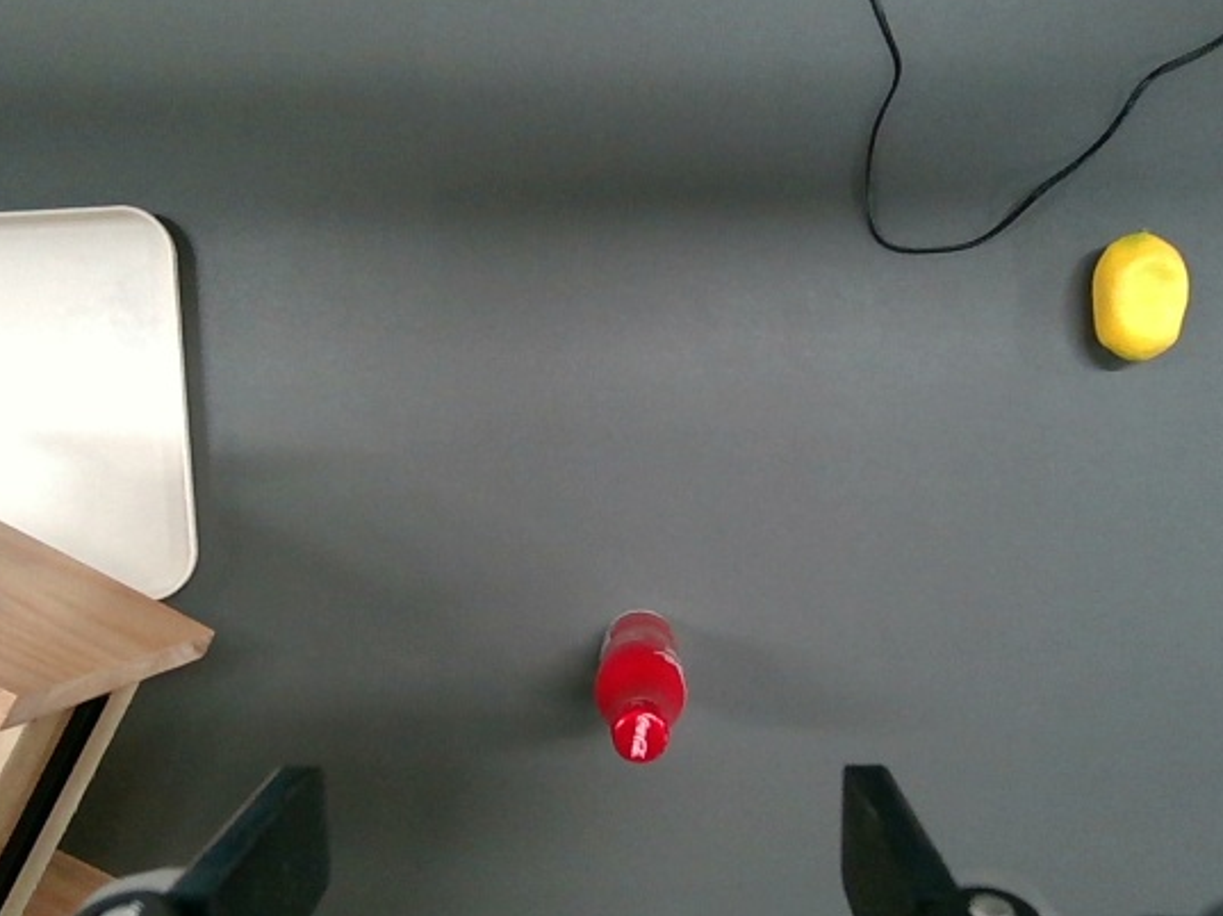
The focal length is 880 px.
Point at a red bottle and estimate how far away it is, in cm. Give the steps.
Location: (641, 689)
Edge pixels: (595, 687), (686, 687)
Apparent size = 686 - 595 = 91 px
True size ≈ 5.1 cm
Distance from the camera = focal length × true size / apparent size = 880 × 5.1 / 91 = 49.3 cm
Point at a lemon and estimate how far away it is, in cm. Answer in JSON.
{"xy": [1142, 297], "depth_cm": 55.9}
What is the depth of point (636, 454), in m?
0.60
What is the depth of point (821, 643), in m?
0.61
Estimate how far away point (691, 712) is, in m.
0.61
